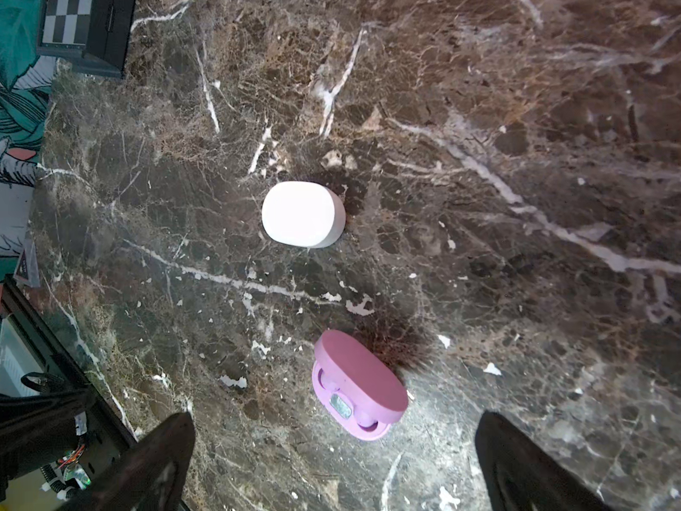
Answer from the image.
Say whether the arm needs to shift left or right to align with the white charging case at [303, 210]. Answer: Left
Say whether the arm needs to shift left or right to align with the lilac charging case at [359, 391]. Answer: Right
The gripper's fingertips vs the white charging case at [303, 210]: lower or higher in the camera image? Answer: Lower
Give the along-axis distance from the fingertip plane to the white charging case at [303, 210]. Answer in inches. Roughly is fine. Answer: 5 in
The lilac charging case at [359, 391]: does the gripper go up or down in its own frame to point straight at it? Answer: Down
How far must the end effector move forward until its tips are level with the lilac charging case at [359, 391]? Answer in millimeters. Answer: 39 mm
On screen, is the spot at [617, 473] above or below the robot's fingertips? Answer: Below
